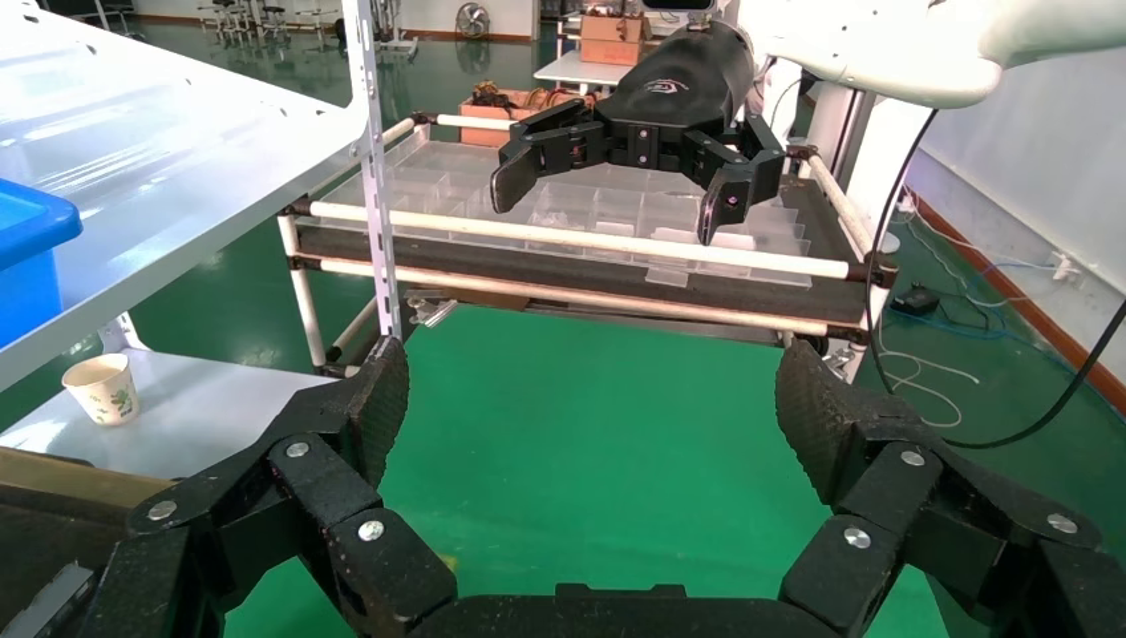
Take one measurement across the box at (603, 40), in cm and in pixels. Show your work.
Actual size ≈ 45.5 cm
Opposite edges: (581, 40), (644, 42)
Size in pixels = √((644 − 581)² + (42 − 40)²) = 63 px
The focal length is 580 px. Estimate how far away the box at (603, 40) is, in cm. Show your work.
Depth = focal length × actual size ÷ size in pixels = 580 × 45.5 ÷ 63 = 418.9 cm
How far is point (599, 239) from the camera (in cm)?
100.3
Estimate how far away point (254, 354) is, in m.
2.044
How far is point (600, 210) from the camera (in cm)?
117.3
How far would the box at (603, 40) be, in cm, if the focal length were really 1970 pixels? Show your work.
Depth = focal length × actual size ÷ size in pixels = 1970 × 45.5 ÷ 63 = 1422.8 cm
